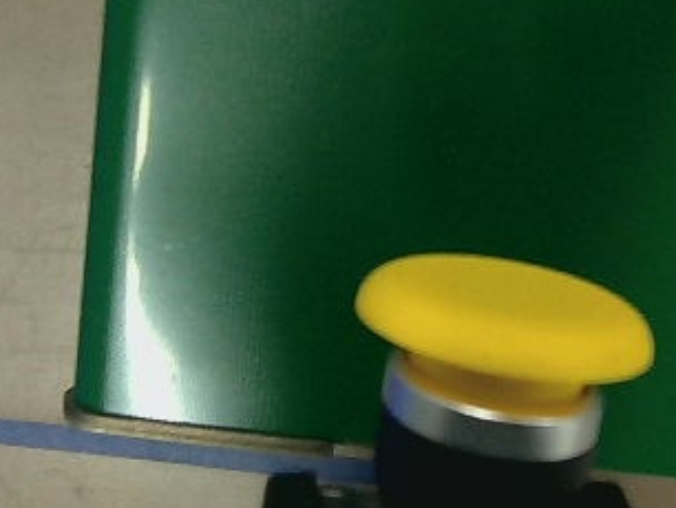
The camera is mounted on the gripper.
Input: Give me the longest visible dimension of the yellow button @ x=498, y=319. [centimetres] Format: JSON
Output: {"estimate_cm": 4.5}
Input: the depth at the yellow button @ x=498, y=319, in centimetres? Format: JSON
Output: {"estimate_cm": 14.8}
